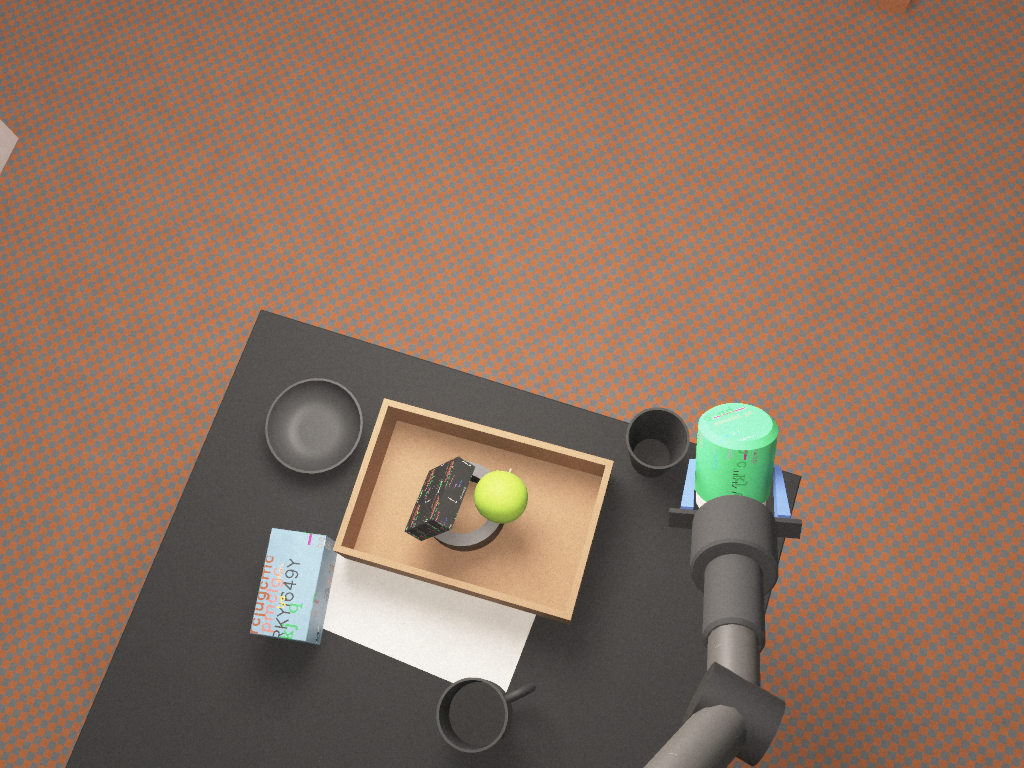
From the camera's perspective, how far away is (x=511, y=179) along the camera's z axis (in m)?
2.170

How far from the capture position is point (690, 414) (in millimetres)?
2006

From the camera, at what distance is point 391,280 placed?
211.7cm

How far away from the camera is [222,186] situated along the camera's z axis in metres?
2.198

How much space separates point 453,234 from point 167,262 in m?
0.591

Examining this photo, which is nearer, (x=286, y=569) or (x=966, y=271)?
(x=286, y=569)

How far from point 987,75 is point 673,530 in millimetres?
1426

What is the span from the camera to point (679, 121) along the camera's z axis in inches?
86.25

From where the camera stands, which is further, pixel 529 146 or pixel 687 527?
pixel 529 146

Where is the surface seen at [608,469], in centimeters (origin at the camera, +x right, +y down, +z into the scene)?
(11.9, 10.5, 128.8)

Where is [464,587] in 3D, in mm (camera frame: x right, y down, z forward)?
(-57, 244, 1255)

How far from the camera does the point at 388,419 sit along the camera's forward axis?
1347 millimetres

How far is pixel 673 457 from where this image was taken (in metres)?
1.334

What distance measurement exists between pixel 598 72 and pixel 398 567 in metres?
1.352

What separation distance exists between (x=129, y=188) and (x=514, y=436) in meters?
1.301

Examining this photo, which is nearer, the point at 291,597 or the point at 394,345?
the point at 291,597

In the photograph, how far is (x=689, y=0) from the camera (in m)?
2.275
